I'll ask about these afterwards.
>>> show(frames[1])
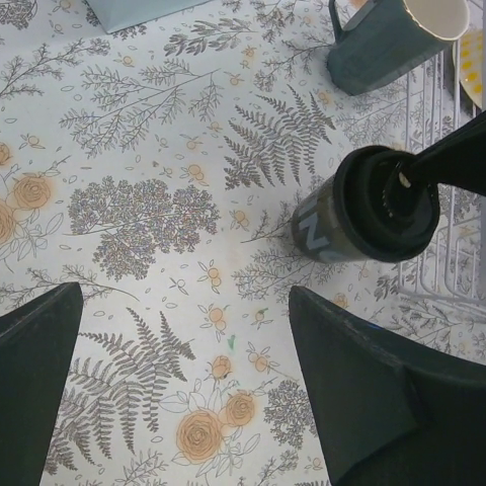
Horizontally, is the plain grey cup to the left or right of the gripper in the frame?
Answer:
right
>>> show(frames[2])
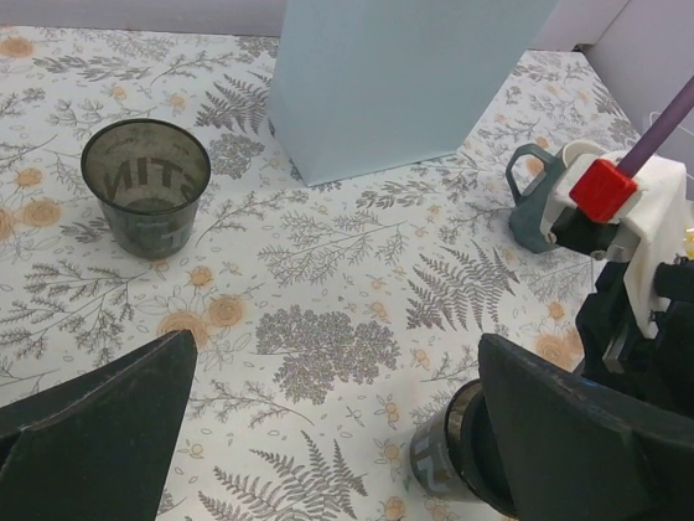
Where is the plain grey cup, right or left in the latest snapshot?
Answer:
left
